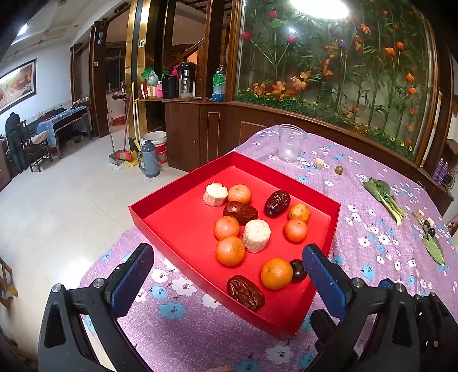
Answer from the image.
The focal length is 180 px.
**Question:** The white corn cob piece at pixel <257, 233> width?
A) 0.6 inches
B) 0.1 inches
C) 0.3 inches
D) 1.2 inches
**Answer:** D

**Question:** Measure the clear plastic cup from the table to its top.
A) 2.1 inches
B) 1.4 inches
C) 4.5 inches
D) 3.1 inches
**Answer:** D

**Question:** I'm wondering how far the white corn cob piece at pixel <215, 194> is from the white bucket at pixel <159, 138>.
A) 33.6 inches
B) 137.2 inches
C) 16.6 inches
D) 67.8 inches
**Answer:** D

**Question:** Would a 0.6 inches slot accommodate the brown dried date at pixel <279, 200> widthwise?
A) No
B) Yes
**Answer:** A

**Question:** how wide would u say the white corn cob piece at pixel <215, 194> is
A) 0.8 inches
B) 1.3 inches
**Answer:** B

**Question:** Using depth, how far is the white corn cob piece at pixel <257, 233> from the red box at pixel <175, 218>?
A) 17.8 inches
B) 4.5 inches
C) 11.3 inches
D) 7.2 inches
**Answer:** B

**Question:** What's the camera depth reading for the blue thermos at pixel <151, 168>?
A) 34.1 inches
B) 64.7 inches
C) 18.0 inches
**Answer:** B

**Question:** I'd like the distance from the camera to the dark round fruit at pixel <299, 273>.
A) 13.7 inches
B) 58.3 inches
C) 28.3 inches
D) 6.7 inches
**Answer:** D

